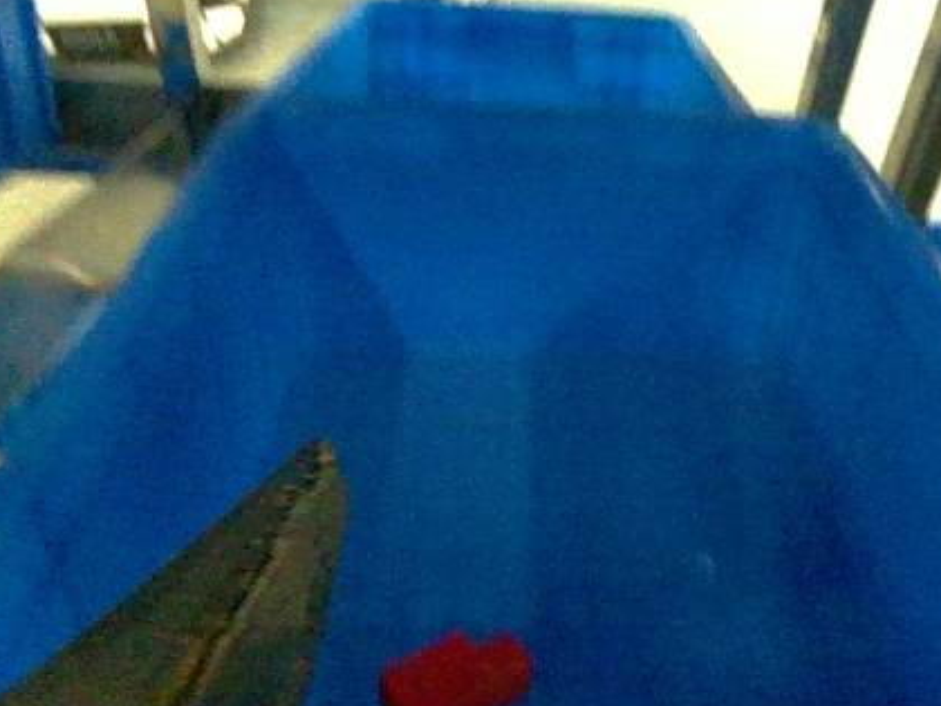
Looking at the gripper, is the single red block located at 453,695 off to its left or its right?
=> From what I can see, left.
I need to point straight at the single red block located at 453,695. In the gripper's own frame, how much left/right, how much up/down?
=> Move 50 mm to the left and 230 mm down.
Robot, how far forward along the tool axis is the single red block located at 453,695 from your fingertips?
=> Looks like 135 mm.
